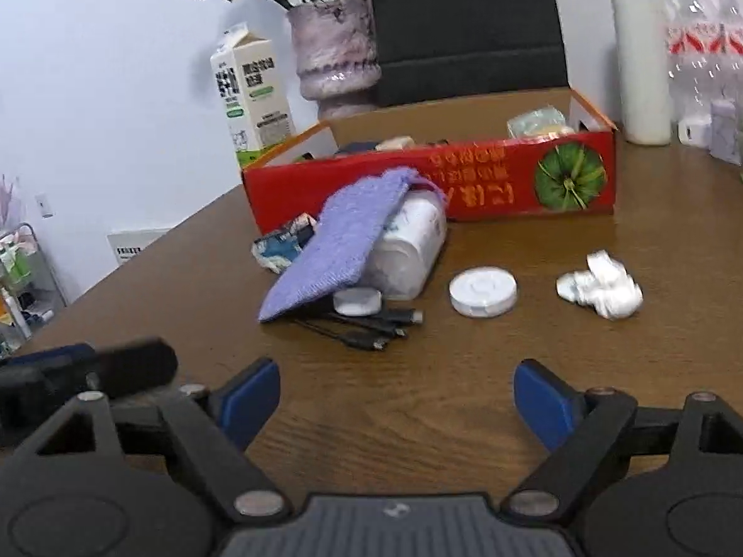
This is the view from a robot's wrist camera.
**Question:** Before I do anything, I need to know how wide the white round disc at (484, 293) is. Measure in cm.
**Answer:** 3.9 centimeters

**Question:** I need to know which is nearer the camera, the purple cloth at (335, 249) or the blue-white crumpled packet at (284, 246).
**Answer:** the purple cloth

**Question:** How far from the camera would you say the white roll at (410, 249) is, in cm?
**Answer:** 27.2 centimeters

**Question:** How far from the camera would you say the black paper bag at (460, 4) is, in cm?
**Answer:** 52.5 centimeters

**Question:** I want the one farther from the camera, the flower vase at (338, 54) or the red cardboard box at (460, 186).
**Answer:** the flower vase

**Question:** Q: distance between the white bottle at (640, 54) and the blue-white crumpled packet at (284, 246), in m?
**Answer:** 0.430 meters

